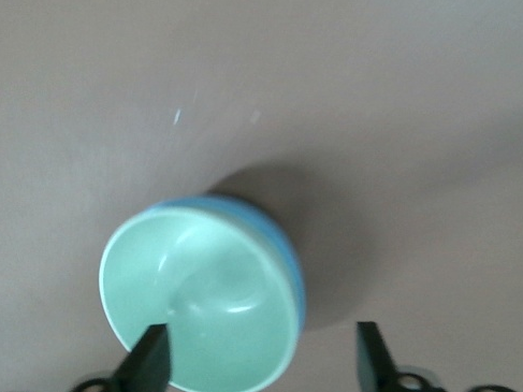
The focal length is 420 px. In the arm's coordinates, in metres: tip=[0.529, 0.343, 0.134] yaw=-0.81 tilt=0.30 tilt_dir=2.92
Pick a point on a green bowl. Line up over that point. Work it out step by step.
Green bowl: at (203, 303)
Spot straight below the gripper: (322, 218)
Offset right in the picture ~ -0.075 m
Offset up in the picture ~ -0.054 m
Picture right, in the arm's axes = (cos(yaw), sin(yaw)) = (cos(-0.81), sin(-0.81)) = (0.689, -0.724)
Picture up, in the arm's axes = (-sin(yaw), cos(yaw)) = (0.724, 0.689)
Move = offset right * picture right + offset up * picture up = -0.075 * (0.689, -0.724) + (-0.054) * (0.724, 0.689) = (-0.091, 0.017) m
New position = tip + move = (0.529, 0.343) + (-0.091, 0.017) = (0.438, 0.360) m
Length of the move = sqrt((-0.091)**2 + 0.017**2) = 0.093 m
Lined up before moving (within 0.02 m)? 0.093 >= 0.02, so no
